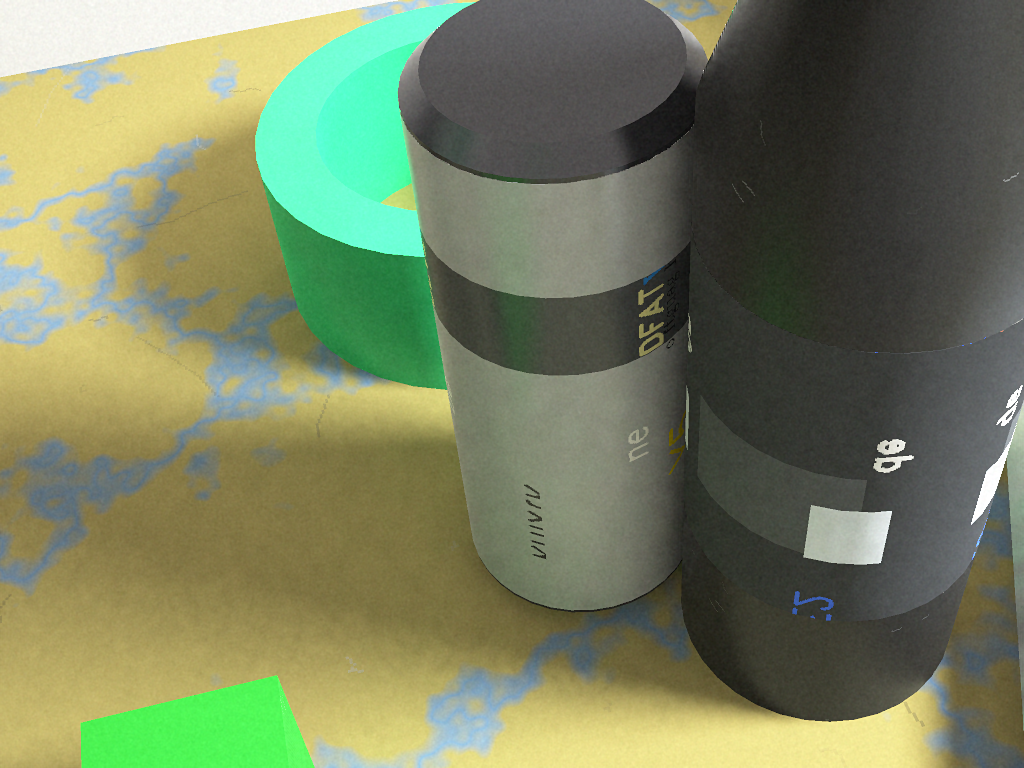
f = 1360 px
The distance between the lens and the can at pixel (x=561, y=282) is 22.9 centimetres.
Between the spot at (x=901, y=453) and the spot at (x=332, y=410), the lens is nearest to the spot at (x=901, y=453).
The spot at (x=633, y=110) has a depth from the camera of 21.6 centimetres.
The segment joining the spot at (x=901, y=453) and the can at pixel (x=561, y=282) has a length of 6.2 centimetres.
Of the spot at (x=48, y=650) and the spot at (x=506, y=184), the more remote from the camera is the spot at (x=48, y=650).
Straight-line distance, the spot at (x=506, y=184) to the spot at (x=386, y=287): 12.4 centimetres.
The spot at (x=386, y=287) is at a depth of 33.5 centimetres.
